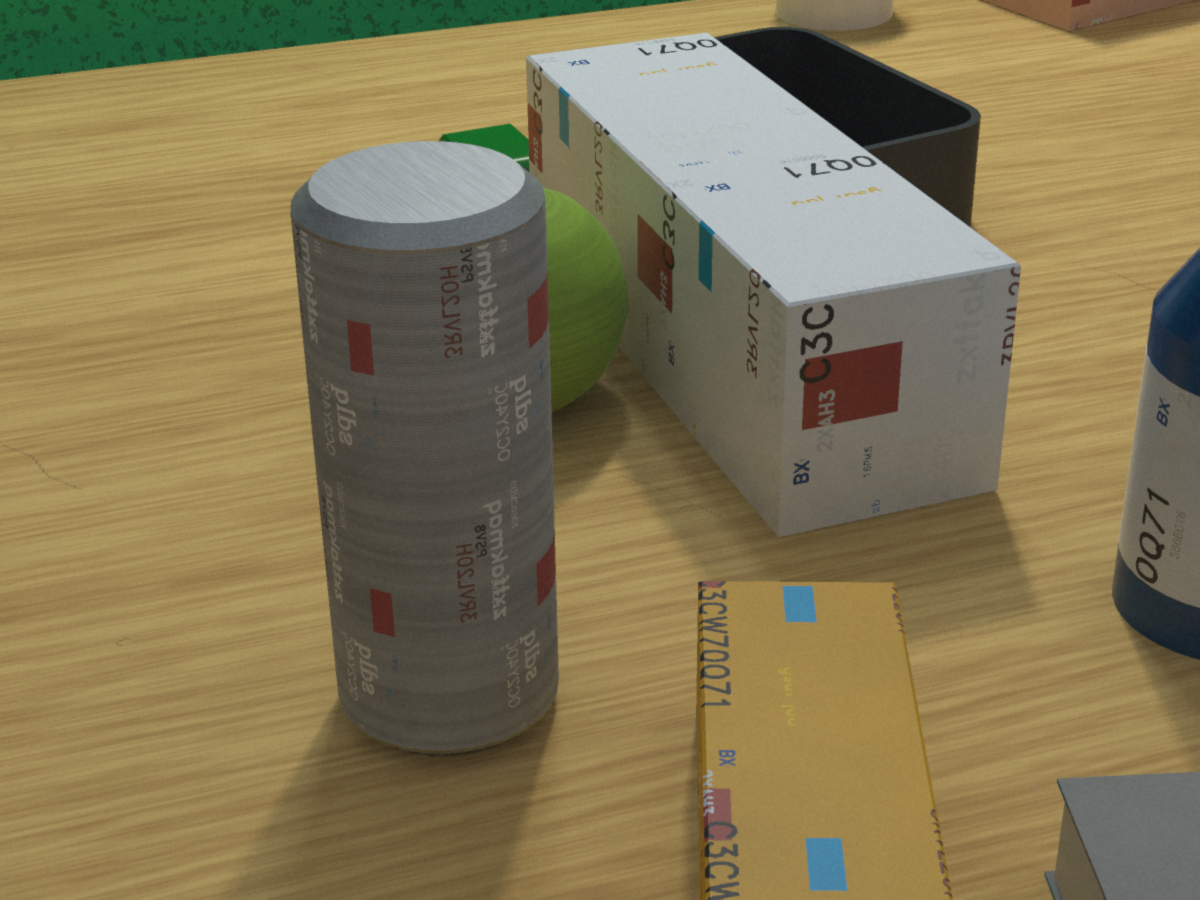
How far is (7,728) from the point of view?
46.2 cm

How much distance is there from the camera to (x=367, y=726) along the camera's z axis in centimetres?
44.9

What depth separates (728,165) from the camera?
0.58 m

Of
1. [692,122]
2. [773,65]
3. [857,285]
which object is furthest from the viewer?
[773,65]

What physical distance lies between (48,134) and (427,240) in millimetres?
475

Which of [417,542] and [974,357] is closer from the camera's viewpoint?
[417,542]

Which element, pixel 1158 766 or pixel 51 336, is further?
pixel 51 336

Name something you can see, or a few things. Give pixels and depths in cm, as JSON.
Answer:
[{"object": "box", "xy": [782, 282], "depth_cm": 50.5}]

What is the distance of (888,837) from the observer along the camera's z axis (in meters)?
0.37

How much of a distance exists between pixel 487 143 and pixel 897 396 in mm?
271

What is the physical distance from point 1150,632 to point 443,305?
0.686 feet

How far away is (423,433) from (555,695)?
0.09 meters

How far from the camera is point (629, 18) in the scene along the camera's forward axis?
0.93 meters

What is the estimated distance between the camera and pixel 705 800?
0.38 metres

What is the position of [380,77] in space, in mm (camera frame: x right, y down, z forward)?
(-98, -166, 863)

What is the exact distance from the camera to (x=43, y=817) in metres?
0.43

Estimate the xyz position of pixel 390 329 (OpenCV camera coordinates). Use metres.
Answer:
(-0.042, -0.024, 0.391)

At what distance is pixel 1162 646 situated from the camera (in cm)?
48.4
